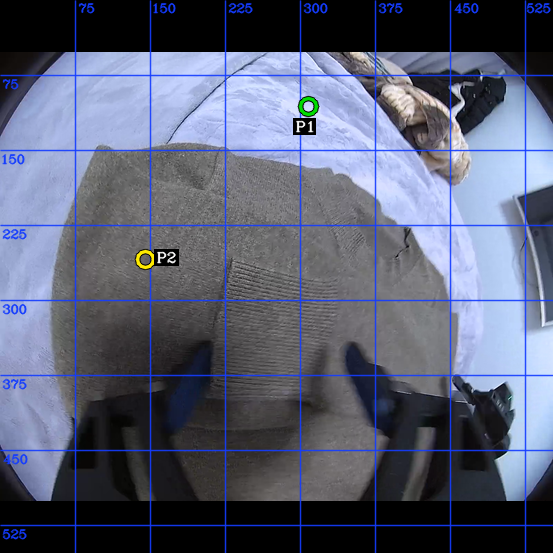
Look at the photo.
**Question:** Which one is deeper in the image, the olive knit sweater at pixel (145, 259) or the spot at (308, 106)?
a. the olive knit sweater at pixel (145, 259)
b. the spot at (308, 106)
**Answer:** b

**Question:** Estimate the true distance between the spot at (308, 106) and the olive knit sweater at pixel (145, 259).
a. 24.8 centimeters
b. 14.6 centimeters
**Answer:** a

